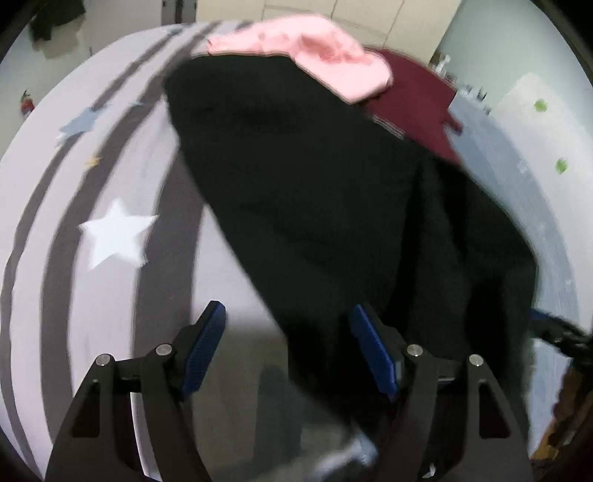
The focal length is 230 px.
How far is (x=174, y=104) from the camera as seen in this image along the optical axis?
0.595ft

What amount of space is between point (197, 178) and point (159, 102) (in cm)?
15.7

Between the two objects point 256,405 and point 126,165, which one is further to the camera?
point 126,165

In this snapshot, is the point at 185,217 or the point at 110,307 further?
the point at 185,217

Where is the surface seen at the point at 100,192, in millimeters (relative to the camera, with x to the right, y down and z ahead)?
(-162, -42, 141)

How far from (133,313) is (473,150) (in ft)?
1.945

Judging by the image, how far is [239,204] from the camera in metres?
0.149

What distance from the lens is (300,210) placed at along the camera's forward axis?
0.143 m

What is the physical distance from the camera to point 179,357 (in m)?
0.066

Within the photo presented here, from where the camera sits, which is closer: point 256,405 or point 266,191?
point 256,405

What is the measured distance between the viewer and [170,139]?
0.178 meters

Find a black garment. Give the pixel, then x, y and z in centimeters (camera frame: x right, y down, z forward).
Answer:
(334, 207), at (2.8, -2.2, 14.2)

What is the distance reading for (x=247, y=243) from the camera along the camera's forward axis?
0.142 m

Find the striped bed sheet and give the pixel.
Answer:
(111, 297)

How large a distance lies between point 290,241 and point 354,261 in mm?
41

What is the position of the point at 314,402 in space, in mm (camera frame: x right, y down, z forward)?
(14, 94, 110)

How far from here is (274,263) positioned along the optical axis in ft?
0.448

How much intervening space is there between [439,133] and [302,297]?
35.5 centimetres

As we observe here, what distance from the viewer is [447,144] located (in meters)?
0.288

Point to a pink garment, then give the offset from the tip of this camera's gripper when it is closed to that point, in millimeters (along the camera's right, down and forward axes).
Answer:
(314, 55), offset (37, -315, 127)
